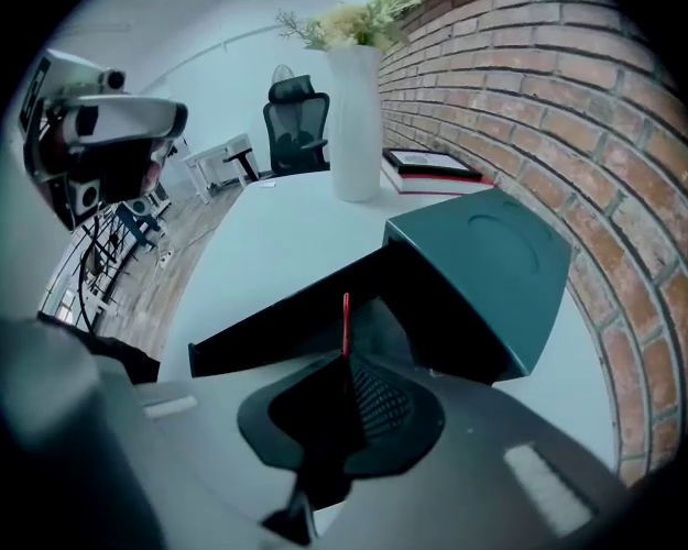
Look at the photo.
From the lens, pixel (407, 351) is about 138 millimeters away.
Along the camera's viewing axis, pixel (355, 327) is 155 millimeters out.
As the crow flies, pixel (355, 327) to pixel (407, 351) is 54 millimeters.
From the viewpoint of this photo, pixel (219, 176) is 2172 millimeters away.
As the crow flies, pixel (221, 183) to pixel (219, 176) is 121 millimeters.
